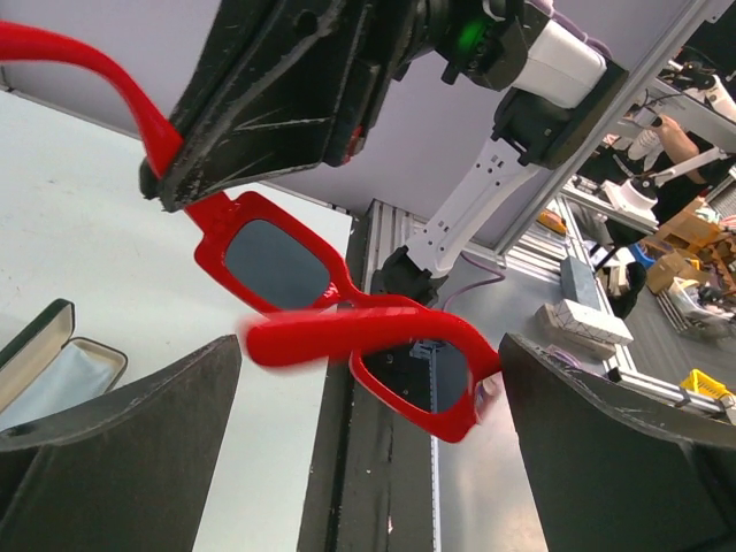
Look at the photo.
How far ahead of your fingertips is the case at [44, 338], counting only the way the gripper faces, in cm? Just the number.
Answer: 15.8
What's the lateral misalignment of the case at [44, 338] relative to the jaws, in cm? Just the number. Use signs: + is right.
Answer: -32.7
